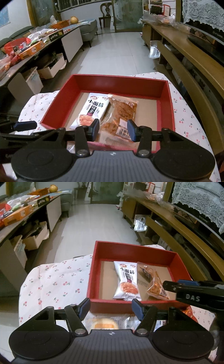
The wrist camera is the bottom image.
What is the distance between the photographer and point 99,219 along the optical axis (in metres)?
1.291

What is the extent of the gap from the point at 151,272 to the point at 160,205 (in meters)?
0.875

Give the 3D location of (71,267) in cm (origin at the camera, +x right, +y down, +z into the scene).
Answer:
(-12.5, -2.7, 30.1)

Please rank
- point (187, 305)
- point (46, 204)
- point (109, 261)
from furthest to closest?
point (46, 204) > point (109, 261) > point (187, 305)

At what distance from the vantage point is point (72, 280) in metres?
0.277

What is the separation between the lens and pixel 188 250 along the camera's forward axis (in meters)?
0.419

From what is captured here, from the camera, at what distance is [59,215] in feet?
3.303

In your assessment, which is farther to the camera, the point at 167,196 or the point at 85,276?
the point at 167,196

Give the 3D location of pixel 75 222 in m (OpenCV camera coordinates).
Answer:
(-0.490, -0.696, 1.163)

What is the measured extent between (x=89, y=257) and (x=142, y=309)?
280 mm

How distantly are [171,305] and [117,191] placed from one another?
8.715 ft

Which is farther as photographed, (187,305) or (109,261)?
(109,261)

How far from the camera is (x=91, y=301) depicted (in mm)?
177

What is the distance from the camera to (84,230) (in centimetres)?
103.6

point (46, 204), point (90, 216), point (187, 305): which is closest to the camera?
point (187, 305)

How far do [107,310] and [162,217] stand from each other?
1.943 feet

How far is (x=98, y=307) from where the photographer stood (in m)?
0.199

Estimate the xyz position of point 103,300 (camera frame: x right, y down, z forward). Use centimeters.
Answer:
(-1.6, 4.4, 18.1)

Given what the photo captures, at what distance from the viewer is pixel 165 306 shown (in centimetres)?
21.1

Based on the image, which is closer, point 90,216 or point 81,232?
point 81,232

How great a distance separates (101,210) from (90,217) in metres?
0.459

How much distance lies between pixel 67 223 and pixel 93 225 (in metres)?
0.355

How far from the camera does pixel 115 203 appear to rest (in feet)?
6.851
